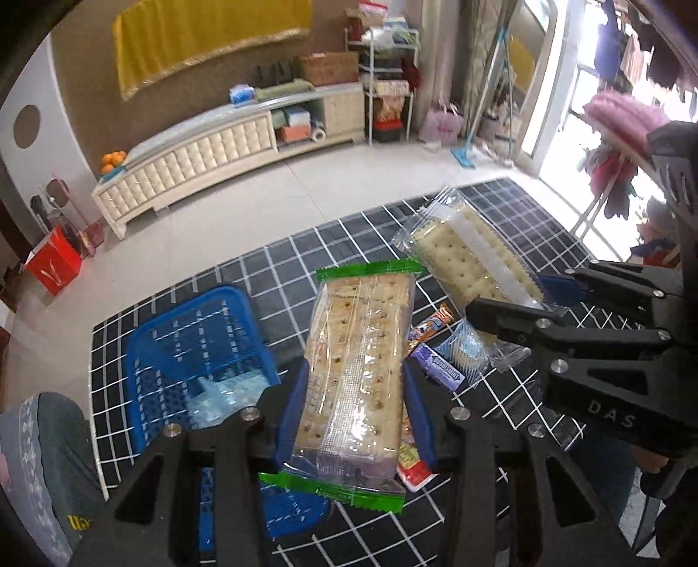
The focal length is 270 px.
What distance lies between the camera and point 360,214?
0.531 m

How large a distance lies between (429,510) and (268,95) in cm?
170.1

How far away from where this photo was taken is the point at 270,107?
3.783ft

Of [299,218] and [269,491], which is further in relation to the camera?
[299,218]

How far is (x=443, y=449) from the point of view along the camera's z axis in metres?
0.065

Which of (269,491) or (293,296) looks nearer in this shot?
(269,491)

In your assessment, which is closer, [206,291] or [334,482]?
[334,482]

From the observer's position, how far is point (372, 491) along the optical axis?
0.285ft

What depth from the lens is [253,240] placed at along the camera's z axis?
3.647 ft

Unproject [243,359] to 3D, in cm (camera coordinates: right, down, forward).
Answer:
(-16.1, 9.9, 36.0)

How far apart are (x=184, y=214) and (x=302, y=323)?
1.319 meters

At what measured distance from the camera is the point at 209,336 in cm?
31.8

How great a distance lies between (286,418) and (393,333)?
6.4cm

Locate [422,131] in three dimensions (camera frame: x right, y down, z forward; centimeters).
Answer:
(48.2, -112.1, 157.2)

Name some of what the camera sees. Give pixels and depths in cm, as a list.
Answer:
- purple pack [439,371]: 32.9 cm
- white-strip pack [471,262]: 13.6 cm
- black grid mat [537,218]: 53.7 cm
- blue basket [192,345]: 31.1 cm
- green-ended cracker pack [358,362]: 11.7 cm

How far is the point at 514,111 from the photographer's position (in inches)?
76.40

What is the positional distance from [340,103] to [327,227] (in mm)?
1288

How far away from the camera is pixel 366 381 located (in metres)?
0.112
